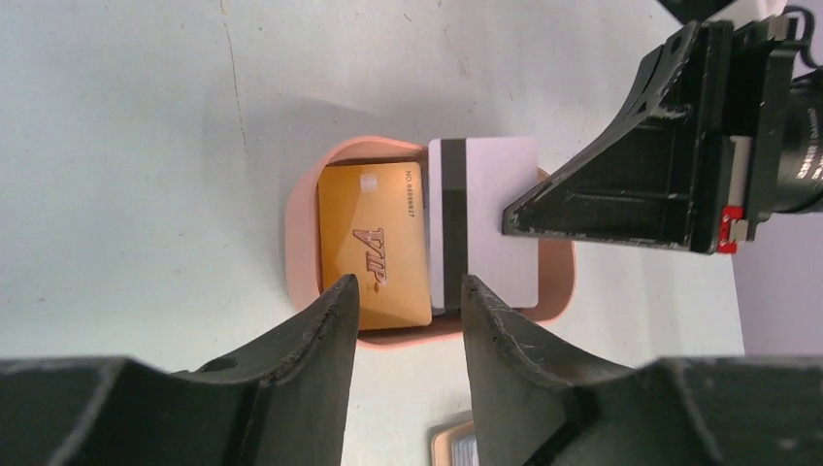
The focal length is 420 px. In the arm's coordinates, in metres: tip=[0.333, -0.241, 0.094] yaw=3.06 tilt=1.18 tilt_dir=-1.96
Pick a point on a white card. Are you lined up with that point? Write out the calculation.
White card: pixel (490, 194)
Spot straight below the gripper: (312, 295)
Gap right in the image ≈ 0.062 m
Gap up in the image ≈ 0.049 m
Image right, in the arm's axes = (cos(yaw), sin(yaw)) = (cos(3.06), sin(3.06)) = (-0.997, 0.082)
Image up, in the arm's axes = (-sin(yaw), cos(yaw)) = (-0.082, -0.997)
Move = gap right · image right + gap up · image up = 0.062 · (-0.997, 0.082) + 0.049 · (-0.082, -0.997) = (-0.066, -0.044) m
Target = tip + move = (0.333, -0.241) + (-0.066, -0.044) = (0.267, -0.285) m
Length of the move = √((-0.066)² + (-0.044)²) = 0.079 m
Lined up (within 0.02 m)? 0.079 ≥ 0.02, so no
